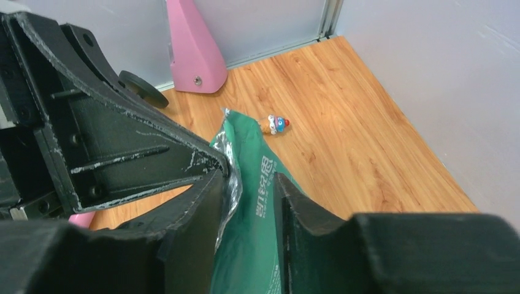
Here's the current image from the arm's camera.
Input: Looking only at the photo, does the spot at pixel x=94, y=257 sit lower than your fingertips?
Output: yes
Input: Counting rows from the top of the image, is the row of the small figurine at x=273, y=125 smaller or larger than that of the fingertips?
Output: smaller
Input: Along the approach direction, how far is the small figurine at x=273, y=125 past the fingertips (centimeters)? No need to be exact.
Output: about 29 centimeters
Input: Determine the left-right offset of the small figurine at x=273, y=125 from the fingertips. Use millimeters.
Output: right: 38 millimeters
